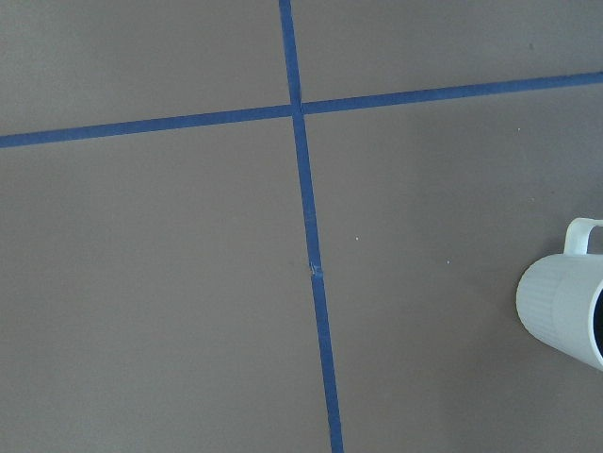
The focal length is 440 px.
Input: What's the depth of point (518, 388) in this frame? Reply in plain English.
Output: The distance from the camera to point (518, 388) is 36.5 centimeters.
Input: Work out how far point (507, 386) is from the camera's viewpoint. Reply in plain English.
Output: From the lens, point (507, 386) is about 36.5 centimeters away.
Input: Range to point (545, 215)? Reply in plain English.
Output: Point (545, 215) appears at a camera distance of 36.8 centimeters.
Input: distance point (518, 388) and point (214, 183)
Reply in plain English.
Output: The distance separating point (518, 388) and point (214, 183) is roughly 30.5 centimeters.
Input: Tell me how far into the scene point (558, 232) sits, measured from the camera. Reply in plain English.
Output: The distance from the camera to point (558, 232) is 36.8 centimeters.
